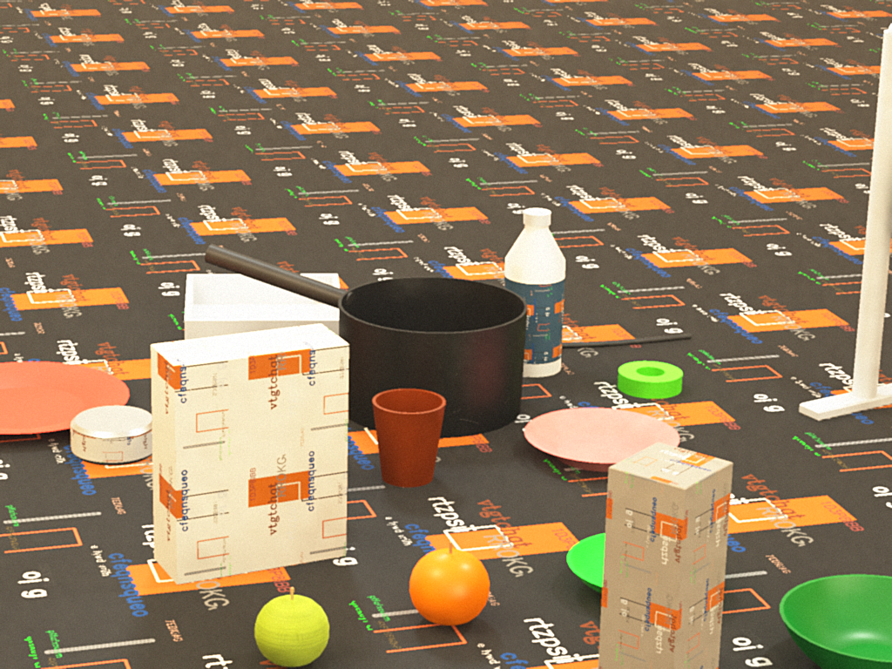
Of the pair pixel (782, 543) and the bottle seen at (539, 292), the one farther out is the bottle seen at (539, 292).
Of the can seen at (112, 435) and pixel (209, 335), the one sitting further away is pixel (209, 335).
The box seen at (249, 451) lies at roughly 1.93 meters from the camera.
